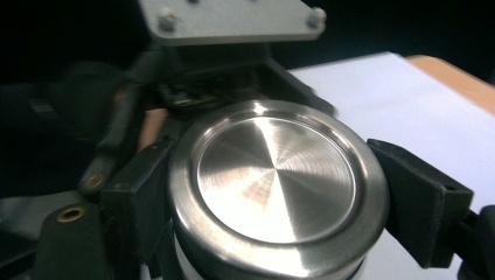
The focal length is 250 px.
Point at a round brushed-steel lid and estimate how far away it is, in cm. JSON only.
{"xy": [279, 195], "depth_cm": 7.2}
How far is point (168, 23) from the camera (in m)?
0.07
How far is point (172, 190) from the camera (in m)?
0.07
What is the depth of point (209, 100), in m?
0.12
